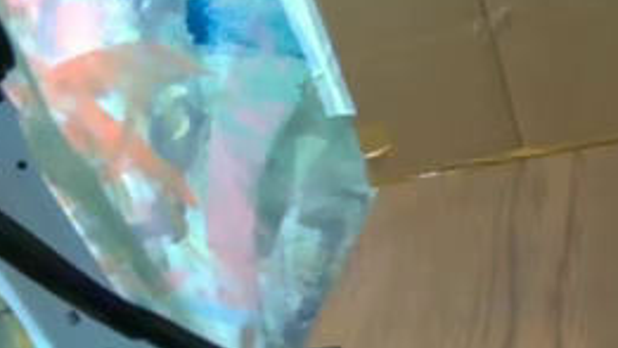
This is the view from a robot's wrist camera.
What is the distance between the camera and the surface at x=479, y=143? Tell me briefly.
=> The distance between the lens and the surface at x=479, y=143 is 0.966 m.
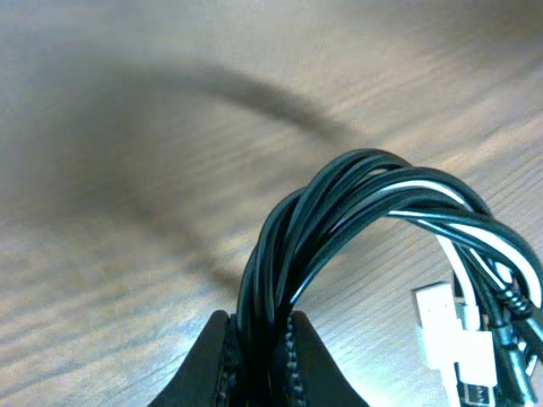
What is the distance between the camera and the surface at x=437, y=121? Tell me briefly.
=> The distance between the lens and the surface at x=437, y=121 is 0.243 m.
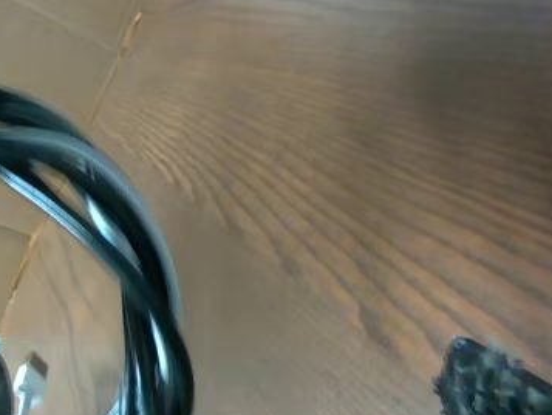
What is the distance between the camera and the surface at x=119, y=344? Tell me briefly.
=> The distance between the lens and the surface at x=119, y=344 is 0.504 m.
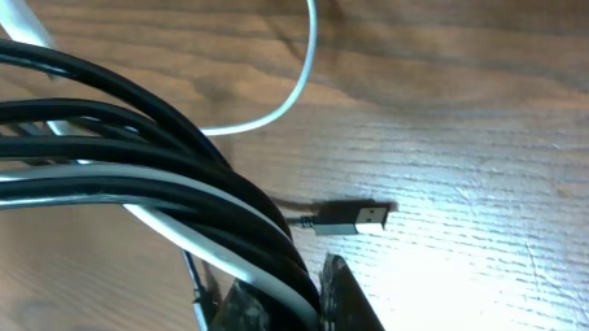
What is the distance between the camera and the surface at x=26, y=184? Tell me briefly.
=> The distance between the lens and the surface at x=26, y=184 is 0.071 m.
